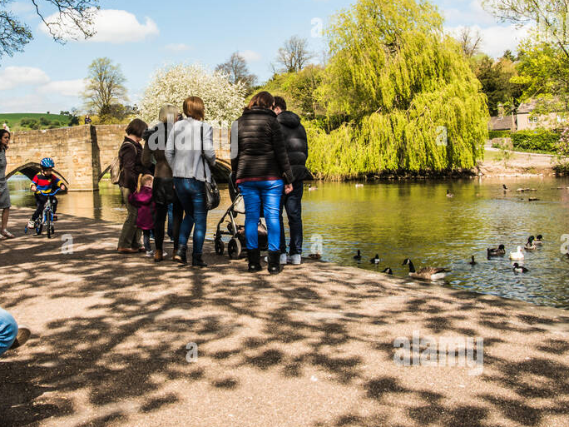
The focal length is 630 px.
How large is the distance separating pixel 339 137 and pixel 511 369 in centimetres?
2795

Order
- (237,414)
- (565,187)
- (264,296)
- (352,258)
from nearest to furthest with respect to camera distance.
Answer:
1. (237,414)
2. (264,296)
3. (352,258)
4. (565,187)

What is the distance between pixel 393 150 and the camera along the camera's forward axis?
30816 millimetres

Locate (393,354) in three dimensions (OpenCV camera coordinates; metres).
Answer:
(0.79, 1.03, 4.92)

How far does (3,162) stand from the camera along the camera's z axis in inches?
462

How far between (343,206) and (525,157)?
27.6 metres

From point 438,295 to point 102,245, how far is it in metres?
5.62

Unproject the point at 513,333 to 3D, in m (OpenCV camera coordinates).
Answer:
(1.84, 0.97, 5.57)

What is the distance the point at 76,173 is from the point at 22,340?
2749cm

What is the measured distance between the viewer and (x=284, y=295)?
677 centimetres

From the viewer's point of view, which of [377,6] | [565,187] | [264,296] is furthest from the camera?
[377,6]

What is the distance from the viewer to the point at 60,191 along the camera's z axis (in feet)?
38.4

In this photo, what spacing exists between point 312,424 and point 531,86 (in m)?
20.5

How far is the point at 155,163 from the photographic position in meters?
8.53

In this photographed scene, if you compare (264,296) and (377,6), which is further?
(377,6)

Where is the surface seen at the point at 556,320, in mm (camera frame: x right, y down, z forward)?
(2330, 921, 5987)

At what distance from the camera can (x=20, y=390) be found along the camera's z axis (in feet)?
13.3

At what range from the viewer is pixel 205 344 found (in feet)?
16.7

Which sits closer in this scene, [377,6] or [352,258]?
[352,258]

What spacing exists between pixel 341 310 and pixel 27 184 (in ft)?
122

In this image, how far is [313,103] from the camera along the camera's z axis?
62.0 meters

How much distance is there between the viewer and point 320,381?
4338 millimetres

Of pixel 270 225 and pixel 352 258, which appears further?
pixel 352 258
